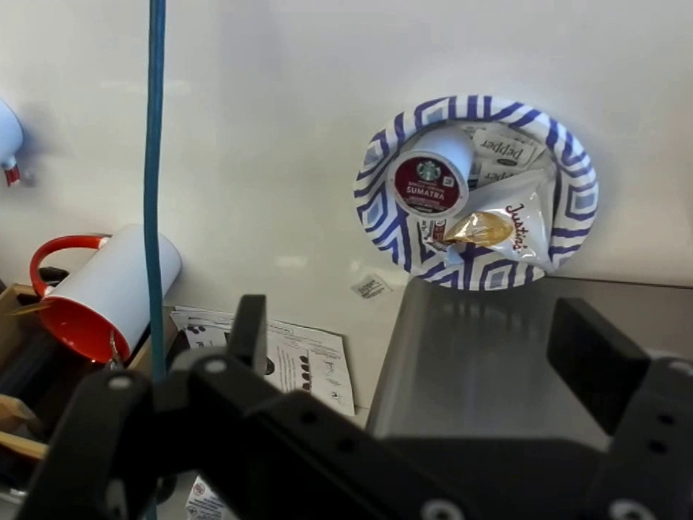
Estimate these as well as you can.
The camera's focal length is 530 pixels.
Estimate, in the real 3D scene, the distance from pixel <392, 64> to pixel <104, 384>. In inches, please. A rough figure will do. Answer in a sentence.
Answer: From pixel <392, 64> to pixel <104, 384> it is 11 inches.
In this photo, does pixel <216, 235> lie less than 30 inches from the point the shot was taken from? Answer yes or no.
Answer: yes
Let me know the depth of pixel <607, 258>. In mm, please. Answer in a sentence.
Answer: In this image, the depth of pixel <607, 258> is roughly 388 millimeters.
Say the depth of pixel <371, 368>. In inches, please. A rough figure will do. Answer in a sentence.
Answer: Along the camera's viewing axis, pixel <371, 368> is 22 inches out.
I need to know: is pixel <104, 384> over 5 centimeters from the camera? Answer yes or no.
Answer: yes
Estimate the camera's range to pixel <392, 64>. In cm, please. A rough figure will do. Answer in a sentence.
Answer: Seen from the camera, pixel <392, 64> lies at a depth of 34 centimeters.
